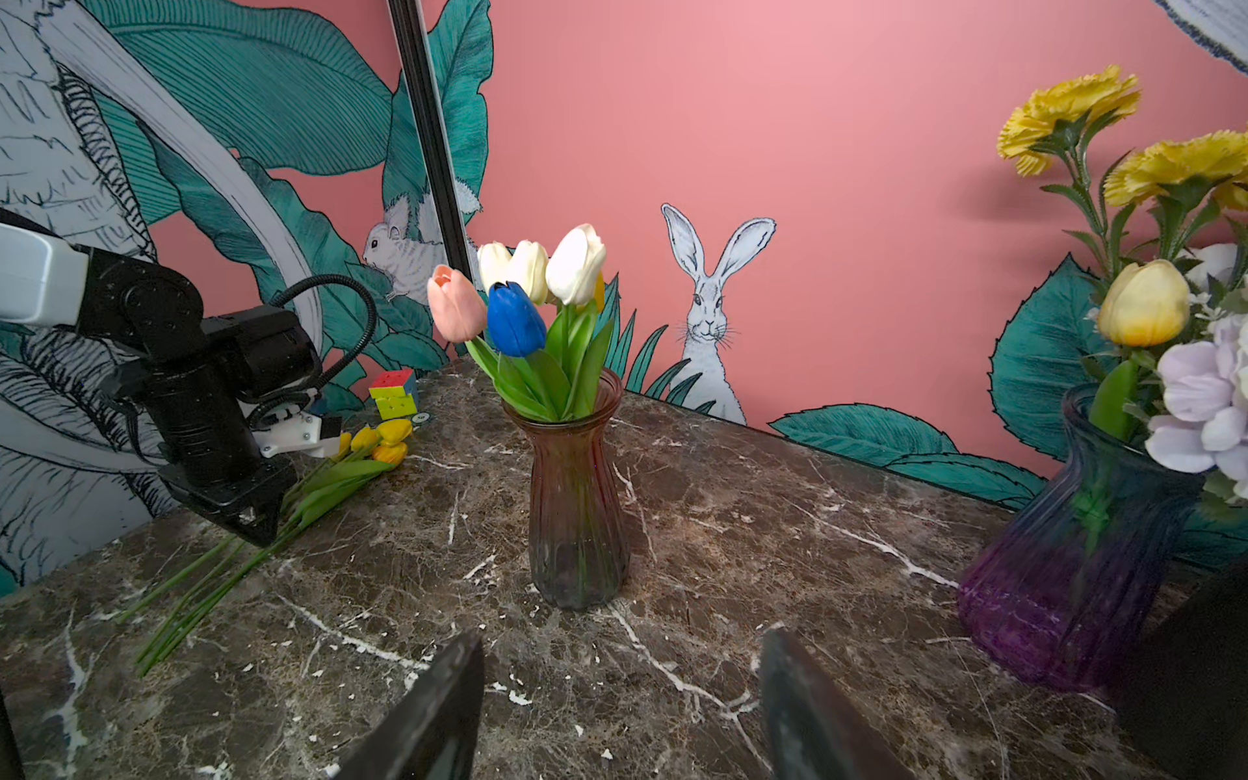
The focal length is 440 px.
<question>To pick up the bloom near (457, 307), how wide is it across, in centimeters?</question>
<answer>roughly 3.2 centimeters</answer>
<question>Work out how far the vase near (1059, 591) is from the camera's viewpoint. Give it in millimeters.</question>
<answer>roughly 336 millimeters</answer>
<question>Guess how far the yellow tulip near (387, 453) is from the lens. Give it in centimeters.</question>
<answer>roughly 61.2 centimeters</answer>
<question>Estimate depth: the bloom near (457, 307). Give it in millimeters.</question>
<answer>roughly 272 millimeters</answer>
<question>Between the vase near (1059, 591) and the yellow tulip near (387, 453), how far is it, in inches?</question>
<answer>roughly 28.4 inches</answer>
